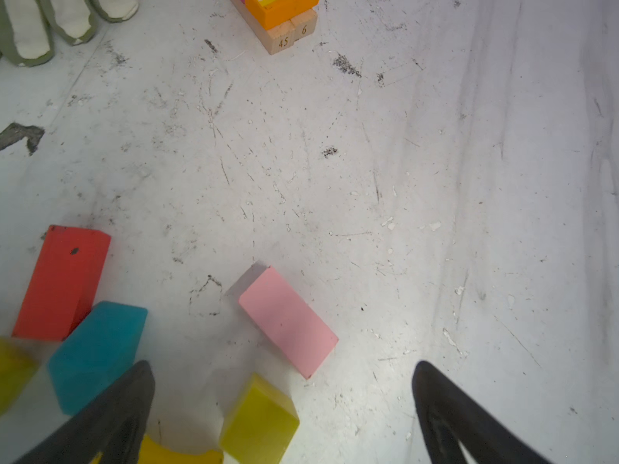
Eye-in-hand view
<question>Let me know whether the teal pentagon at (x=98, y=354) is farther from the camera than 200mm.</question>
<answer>No</answer>
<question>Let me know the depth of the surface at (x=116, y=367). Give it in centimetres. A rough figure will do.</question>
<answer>13cm</answer>
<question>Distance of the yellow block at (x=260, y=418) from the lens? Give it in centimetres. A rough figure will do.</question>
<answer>13cm</answer>
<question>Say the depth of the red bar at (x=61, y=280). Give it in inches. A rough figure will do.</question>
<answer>5in</answer>
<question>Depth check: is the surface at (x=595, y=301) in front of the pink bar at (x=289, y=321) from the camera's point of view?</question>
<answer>No</answer>
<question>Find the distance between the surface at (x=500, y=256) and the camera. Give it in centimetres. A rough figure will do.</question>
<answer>22cm</answer>
